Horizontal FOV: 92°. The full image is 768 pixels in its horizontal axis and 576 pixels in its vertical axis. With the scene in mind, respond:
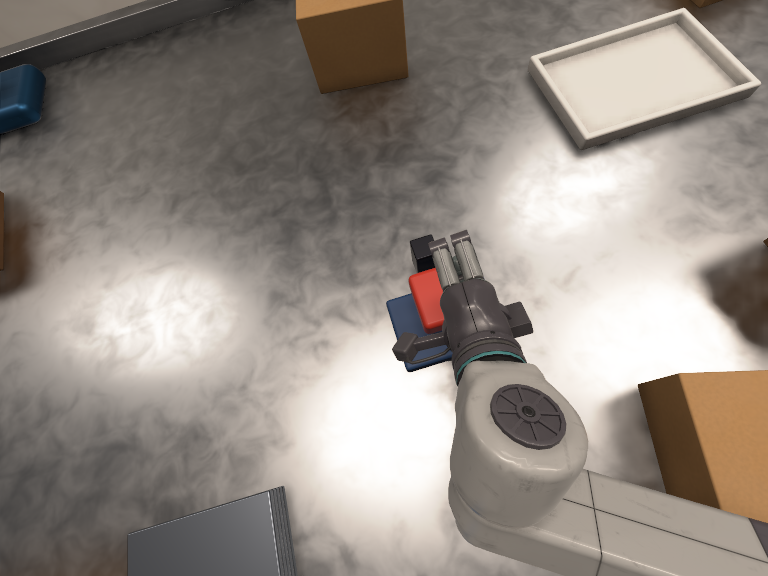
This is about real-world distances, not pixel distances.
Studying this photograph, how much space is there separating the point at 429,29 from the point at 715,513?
108.5 cm

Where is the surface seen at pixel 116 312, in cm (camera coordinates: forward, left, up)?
(75.3, 54.7, -5.0)

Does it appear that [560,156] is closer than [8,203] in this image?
Yes

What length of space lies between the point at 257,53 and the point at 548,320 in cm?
101.0

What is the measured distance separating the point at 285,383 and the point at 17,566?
508 millimetres

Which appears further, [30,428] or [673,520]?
[30,428]

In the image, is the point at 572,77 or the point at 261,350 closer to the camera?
the point at 261,350

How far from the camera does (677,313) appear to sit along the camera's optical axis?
24.06 inches

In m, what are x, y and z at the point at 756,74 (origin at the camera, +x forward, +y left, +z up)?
(0.769, -0.778, 0.446)

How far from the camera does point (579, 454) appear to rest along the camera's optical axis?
0.215m

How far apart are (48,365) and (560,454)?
3.030 ft

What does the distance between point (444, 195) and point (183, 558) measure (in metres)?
0.739

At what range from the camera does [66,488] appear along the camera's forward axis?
63.3 centimetres

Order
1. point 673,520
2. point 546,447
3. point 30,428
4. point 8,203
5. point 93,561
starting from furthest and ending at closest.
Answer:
point 8,203 → point 30,428 → point 93,561 → point 673,520 → point 546,447

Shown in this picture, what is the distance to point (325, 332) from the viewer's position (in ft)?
2.226

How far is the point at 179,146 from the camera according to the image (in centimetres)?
91.0

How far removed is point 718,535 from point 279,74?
1134 millimetres

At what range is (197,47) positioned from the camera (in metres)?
1.051

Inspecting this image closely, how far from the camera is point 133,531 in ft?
1.948

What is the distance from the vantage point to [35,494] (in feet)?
2.087

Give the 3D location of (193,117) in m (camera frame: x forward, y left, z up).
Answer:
(0.943, 0.488, 0.437)

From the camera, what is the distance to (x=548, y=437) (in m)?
0.219

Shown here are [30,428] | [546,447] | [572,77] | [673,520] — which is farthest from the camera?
[572,77]
